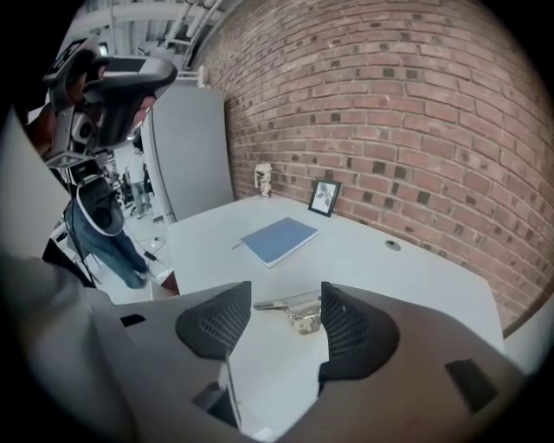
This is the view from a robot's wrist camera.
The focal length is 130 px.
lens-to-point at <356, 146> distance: 40.2cm
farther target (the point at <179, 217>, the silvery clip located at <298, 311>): The point at <179, 217>
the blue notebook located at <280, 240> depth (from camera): 37.9cm
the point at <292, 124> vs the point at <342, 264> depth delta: 22.1cm
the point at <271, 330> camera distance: 18.2cm
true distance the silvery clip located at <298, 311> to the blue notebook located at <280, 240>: 21.6cm
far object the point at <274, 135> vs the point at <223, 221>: The point at <274, 135>
